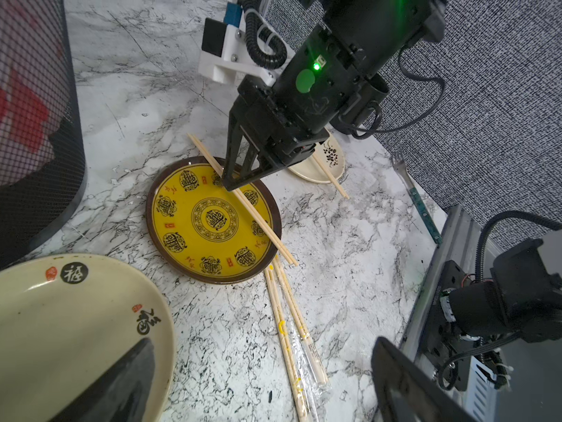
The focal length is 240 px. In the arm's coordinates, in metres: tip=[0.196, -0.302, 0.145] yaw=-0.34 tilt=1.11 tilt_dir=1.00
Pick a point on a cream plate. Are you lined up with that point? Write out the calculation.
Cream plate: pixel (24, 310)
Going straight down, the gripper lands at: (193, 366)
Gap right in the image ≈ -0.125 m
Gap up in the image ≈ 0.029 m
Image right, in the arm's axes = (cos(yaw), sin(yaw)) = (cos(-0.34), sin(-0.34)) = (0.943, -0.333)
Image up, in the arm's axes = (-sin(yaw), cos(yaw)) = (0.333, 0.943)
Move = gap right · image right + gap up · image up = -0.125 · (0.943, -0.333) + 0.029 · (0.333, 0.943) = (-0.108, 0.069) m
Goal = tip + move = (0.196, -0.302) + (-0.108, 0.069) = (0.088, -0.233) m
Distance to move = √((-0.108)² + 0.069²) = 0.128 m
Lined up (within 0.02 m)? 0.128 ≥ 0.02, so no
